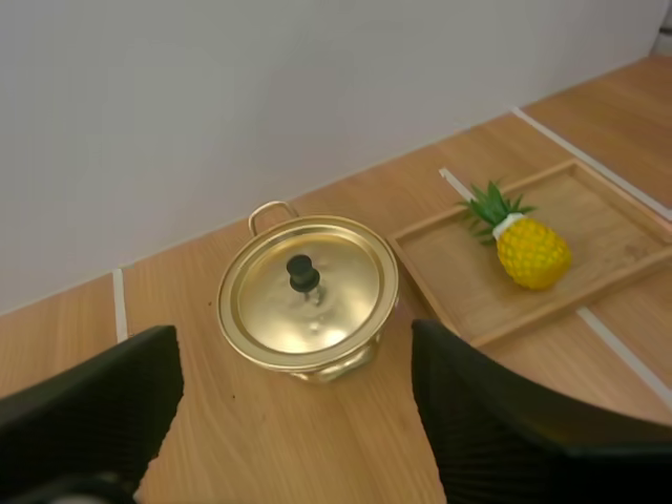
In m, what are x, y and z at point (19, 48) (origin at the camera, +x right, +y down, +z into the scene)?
(-0.264, -0.165, 0.331)

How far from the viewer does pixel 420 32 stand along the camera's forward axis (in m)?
0.467

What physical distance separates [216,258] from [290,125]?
7.37 inches

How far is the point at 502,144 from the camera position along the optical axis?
1.859 ft

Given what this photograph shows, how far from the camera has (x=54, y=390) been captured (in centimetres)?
7.6

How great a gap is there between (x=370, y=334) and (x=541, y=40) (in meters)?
0.481

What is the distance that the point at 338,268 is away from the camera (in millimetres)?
383

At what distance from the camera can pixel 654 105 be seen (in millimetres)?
568

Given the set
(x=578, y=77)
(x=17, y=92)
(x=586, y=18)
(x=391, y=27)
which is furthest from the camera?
(x=578, y=77)

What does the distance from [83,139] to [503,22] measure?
0.500 meters

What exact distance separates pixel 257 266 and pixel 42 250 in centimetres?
26.9

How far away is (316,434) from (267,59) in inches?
14.52

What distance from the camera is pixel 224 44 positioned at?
1.284ft

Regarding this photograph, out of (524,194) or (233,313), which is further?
(524,194)

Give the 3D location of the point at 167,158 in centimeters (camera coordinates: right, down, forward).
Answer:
(-19.4, -10.3, 44.9)

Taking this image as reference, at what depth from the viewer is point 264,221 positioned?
54.1 centimetres

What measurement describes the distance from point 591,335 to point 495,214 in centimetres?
14.4

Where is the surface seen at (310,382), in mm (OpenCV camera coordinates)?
(-32, 126, 390)

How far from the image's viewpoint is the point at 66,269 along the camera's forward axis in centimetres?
49.5

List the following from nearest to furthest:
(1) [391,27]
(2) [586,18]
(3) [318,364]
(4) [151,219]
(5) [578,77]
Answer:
1. (3) [318,364]
2. (1) [391,27]
3. (4) [151,219]
4. (2) [586,18]
5. (5) [578,77]

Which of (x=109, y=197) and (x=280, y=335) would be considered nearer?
(x=280, y=335)

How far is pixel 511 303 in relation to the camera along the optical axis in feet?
1.316

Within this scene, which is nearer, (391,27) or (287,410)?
(287,410)
